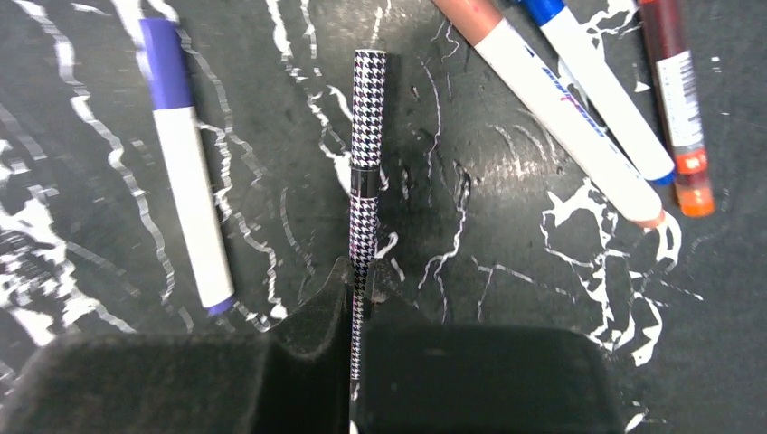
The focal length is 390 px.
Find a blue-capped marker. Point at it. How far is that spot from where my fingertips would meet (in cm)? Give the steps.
Where the fingertips would meet: at (363, 267), depth: about 14.9 cm
Blue-capped marker: at (174, 113), depth: about 14.5 cm
Forward = object depth - fingertip depth = 14.5 - 14.9 = -0.4 cm
Right of the fingertips: about -7.1 cm
Down from the fingertips: about -5.8 cm
Total distance = sqrt(forward^2 + right^2 + down^2) = sqrt((-0.4)^2 + (-7.1)^2 + (-5.8)^2) = 9.2 cm
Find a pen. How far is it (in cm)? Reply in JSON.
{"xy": [480, 23], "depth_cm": 12.2}
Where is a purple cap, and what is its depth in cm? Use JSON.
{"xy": [168, 83], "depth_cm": 14.1}
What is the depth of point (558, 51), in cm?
12.5
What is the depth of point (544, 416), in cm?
2.9
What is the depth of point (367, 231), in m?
0.135
